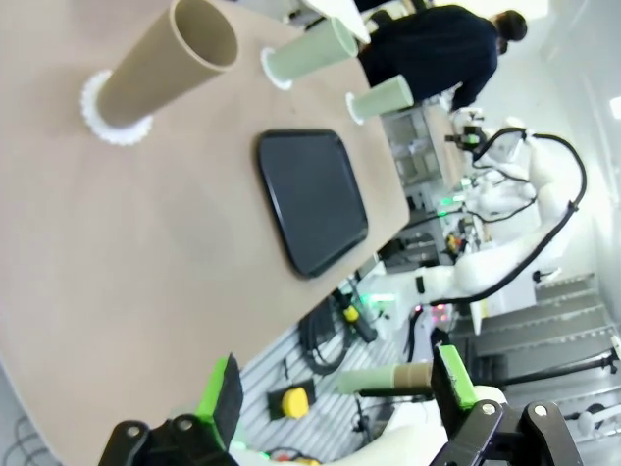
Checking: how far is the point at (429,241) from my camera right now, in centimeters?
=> Roughly 264.4 cm
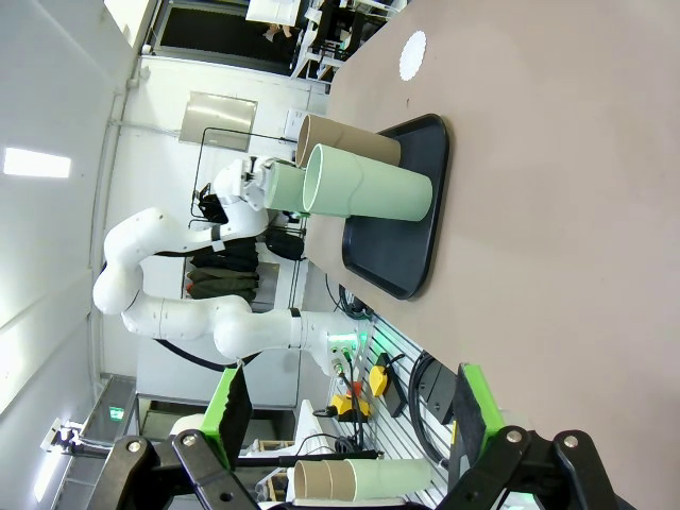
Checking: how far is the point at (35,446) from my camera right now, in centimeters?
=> Roughly 215.2 cm
